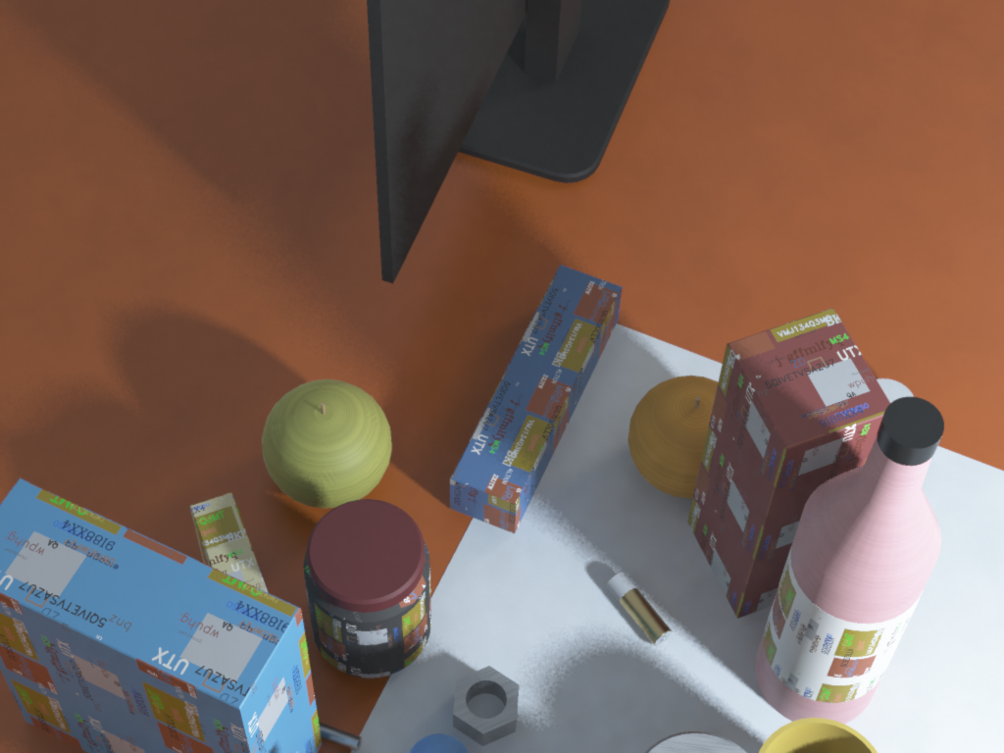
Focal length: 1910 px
depth reading for the jar at column 369, row 588 ... 110.2 centimeters.
depth reading for the spot at column 810, row 494 ... 109.6 centimeters.
depth reading for the box at column 778, row 447 ... 104.3 centimeters.
depth reading for the spot at column 523, row 198 ... 139.0 centimeters.
